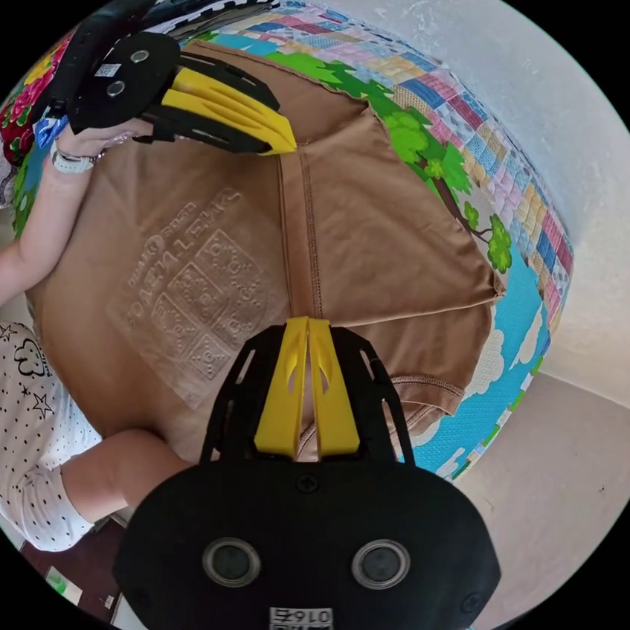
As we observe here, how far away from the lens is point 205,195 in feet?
0.75

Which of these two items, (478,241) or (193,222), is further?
(478,241)

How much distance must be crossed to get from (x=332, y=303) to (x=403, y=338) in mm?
105

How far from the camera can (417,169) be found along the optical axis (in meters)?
0.26

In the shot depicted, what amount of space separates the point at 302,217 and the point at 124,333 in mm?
298

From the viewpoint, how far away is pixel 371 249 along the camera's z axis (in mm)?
246

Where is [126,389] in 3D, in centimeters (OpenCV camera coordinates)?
(-28.9, 11.2, 22.9)

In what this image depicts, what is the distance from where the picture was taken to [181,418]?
23.9 cm

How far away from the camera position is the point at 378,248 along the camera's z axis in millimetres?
246

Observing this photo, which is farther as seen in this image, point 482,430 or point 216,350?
point 482,430

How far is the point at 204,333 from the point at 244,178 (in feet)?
0.68

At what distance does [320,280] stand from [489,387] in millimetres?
353

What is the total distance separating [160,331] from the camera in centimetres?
23.1

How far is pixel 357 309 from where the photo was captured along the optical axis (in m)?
0.25

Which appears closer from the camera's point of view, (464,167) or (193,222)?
(193,222)

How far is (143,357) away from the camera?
9.09 inches

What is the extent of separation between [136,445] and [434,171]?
644 mm

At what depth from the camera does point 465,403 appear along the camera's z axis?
0.926 ft

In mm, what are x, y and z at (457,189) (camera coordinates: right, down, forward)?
(236, -208, 265)

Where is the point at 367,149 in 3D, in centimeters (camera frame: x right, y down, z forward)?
(7.3, -22.7, 23.2)

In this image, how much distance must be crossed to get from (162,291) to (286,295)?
0.17 m
